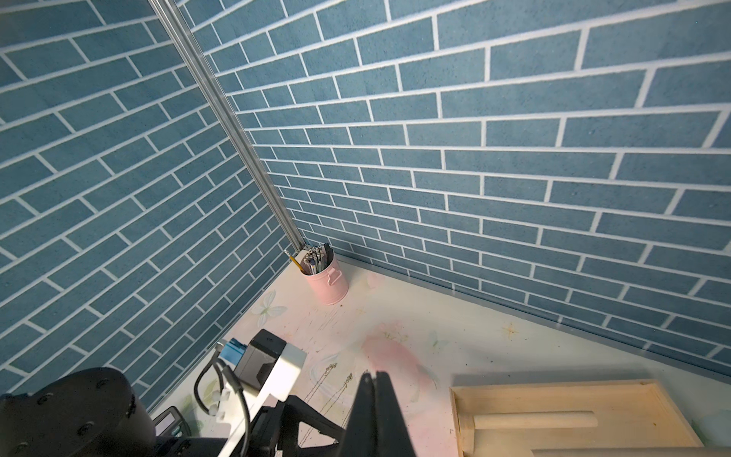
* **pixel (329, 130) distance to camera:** 53 cm
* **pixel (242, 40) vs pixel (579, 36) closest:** pixel (579, 36)
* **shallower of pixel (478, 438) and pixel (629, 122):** pixel (629, 122)
